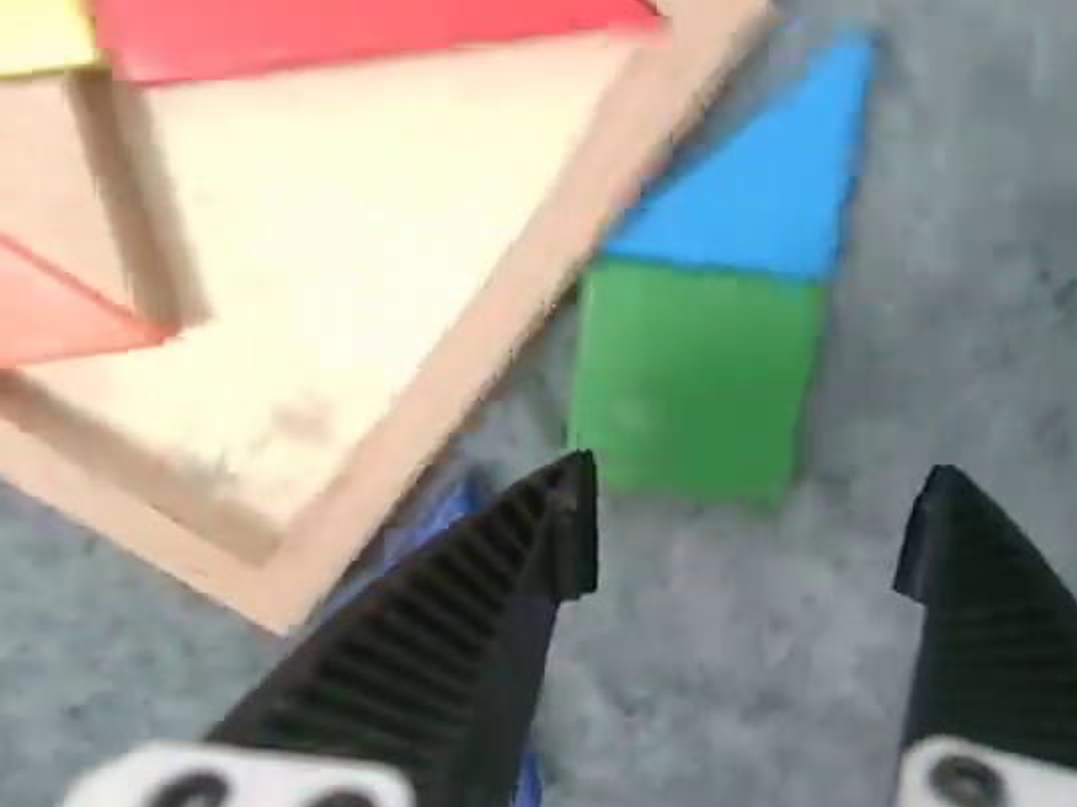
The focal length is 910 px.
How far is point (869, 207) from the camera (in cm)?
13.6
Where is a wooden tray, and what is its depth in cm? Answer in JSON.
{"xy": [261, 525], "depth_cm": 14.4}
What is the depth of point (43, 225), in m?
0.121
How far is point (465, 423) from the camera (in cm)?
14.5
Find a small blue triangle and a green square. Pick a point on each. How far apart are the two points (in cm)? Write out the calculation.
Small blue triangle: pixel (753, 207), depth ≈ 12.9 cm
Green square: pixel (695, 361), depth ≈ 13.6 cm
Difference across the image ≈ 2.4 cm
Depth difference = 13.6 − 12.9 = 0.7 cm
Straight-line distance = √(difference across the image² + depth difference²) = √(2.4² + 0.7²) = 2.5 cm
